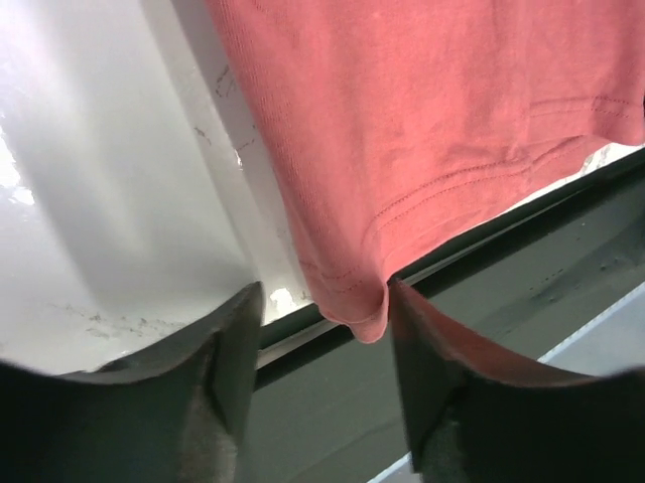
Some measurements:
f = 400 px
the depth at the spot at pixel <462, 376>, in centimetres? 7.0 centimetres
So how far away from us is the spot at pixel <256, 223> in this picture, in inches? 5.5 inches
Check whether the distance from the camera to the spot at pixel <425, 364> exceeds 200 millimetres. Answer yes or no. no
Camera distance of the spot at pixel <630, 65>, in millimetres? 201 millimetres
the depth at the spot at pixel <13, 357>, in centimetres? 11.7 centimetres
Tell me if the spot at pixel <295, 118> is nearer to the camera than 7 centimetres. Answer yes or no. no
